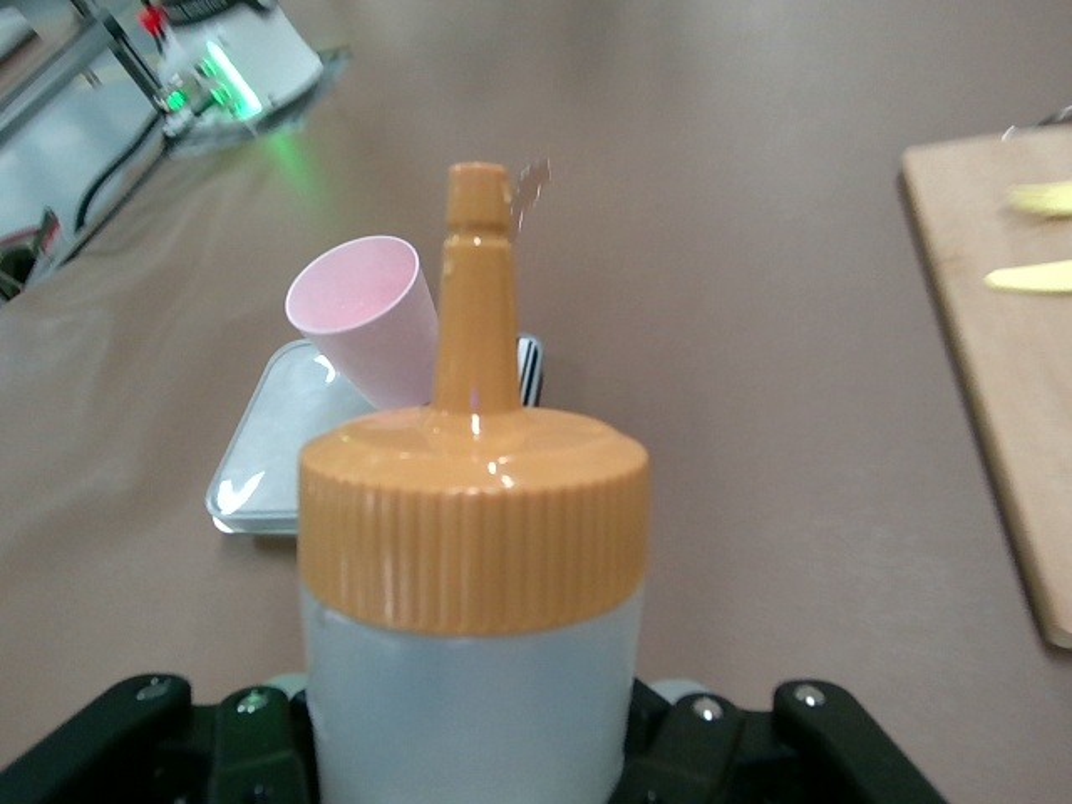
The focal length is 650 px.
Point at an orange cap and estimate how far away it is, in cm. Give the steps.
Position in the image: (471, 515)
Edges: (470, 633), (482, 165)
Apparent size = √((482 − 470)² + (633 − 165)²) = 468 px
Physical size ≈ 6.8 cm
Depth = focal length × physical size / apparent size = 650 × 6.8 / 468 = 9.4 cm
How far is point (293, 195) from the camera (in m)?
0.67
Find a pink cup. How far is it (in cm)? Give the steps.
Position in the image: (359, 302)
Edges: (335, 366), (422, 279)
Apparent size = √((422 − 335)² + (366 − 279)²) = 123 px
Physical size ≈ 6.7 cm
Depth = focal length × physical size / apparent size = 650 × 6.7 / 123 = 35.4 cm
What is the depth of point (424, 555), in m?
0.09
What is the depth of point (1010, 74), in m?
0.47
